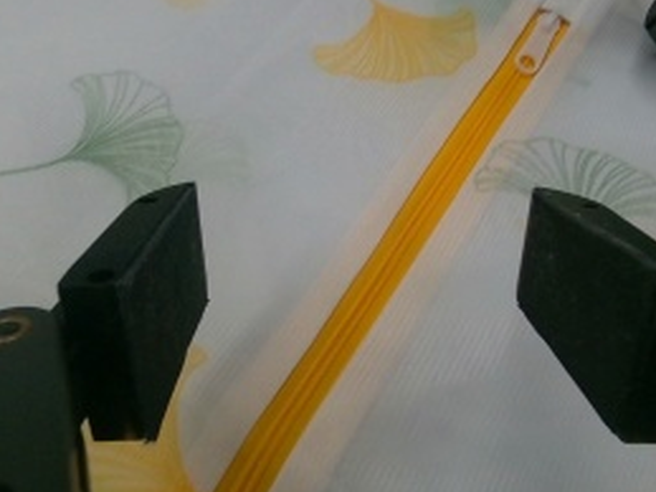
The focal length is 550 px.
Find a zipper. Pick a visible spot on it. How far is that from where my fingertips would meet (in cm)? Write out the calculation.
Where the fingertips would meet: at (376, 248), depth ≈ 11.2 cm
Zipper: at (257, 462), depth ≈ 12.2 cm
Forward = object depth - fingertip depth = 12.2 - 11.2 = 1.0 cm
Right of the fingertips ≈ -2.5 cm
Down from the fingertips ≈ 4.8 cm
Straight-line distance = √(forward² + right² + down²) = √(1.0² + (-2.5)² + 4.8²) = 5.5 cm
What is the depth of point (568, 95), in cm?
17.1
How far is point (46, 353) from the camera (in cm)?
6.3
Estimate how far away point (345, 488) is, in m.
0.121
